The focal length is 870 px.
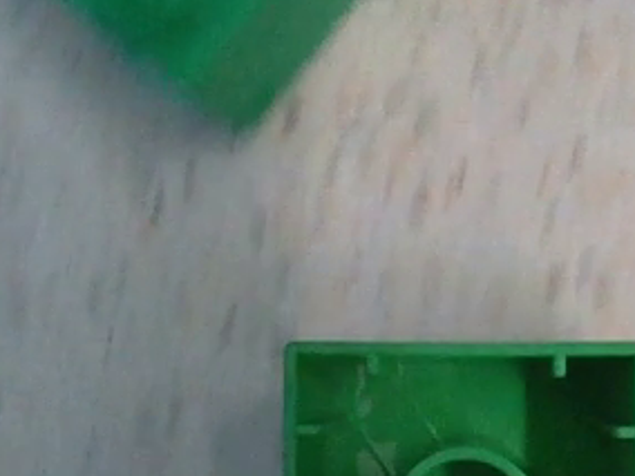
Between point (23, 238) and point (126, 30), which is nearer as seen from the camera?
point (126, 30)

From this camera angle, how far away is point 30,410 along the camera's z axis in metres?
0.114

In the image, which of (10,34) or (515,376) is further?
(10,34)

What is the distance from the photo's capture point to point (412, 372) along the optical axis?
8.7 cm

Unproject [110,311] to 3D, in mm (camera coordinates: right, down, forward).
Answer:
(-25, 9, 112)

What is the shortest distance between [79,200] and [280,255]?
0.091 feet

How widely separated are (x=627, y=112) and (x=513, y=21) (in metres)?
0.017

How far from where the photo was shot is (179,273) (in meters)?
0.110

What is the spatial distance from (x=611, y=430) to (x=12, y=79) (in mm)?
88

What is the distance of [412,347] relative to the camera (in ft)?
0.249

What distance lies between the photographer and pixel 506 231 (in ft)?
0.322

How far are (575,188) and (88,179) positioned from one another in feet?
0.199

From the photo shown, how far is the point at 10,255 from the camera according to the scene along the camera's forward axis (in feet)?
0.386

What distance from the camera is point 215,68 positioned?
95 millimetres

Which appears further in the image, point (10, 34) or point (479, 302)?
point (10, 34)

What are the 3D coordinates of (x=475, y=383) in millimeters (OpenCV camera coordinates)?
(16, 15, 86)

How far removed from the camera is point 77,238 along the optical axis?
11.5 centimetres

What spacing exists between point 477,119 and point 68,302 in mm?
56

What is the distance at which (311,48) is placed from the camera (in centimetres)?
10.6

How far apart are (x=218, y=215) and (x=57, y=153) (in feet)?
0.078

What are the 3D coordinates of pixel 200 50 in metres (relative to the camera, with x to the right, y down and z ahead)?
(-0.011, -0.019, 0.093)
